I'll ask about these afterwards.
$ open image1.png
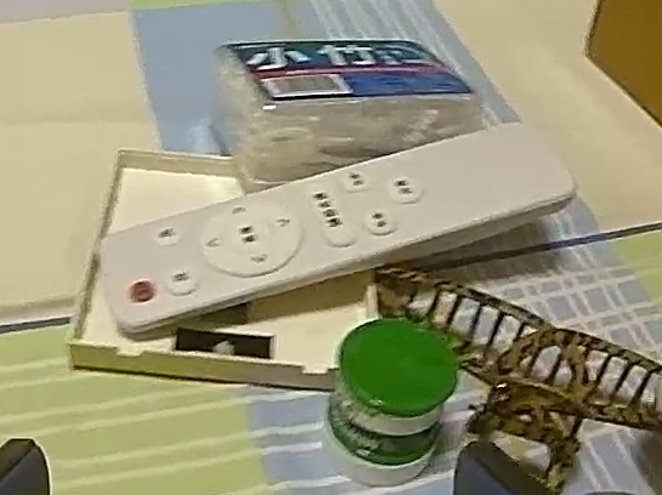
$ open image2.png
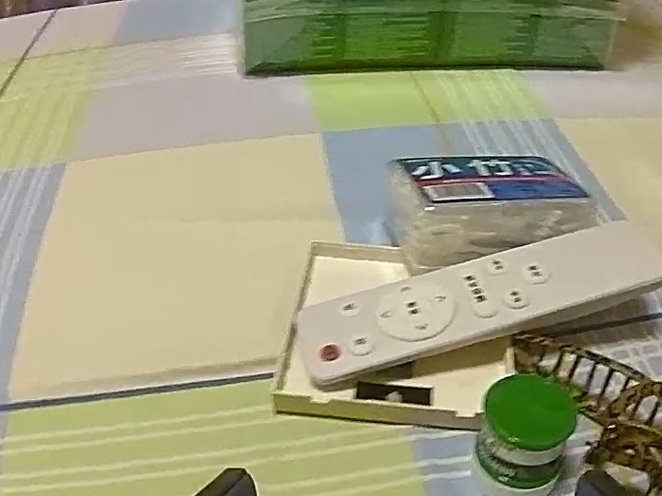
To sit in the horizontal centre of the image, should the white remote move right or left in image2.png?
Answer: left
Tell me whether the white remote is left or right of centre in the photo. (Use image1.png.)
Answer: right
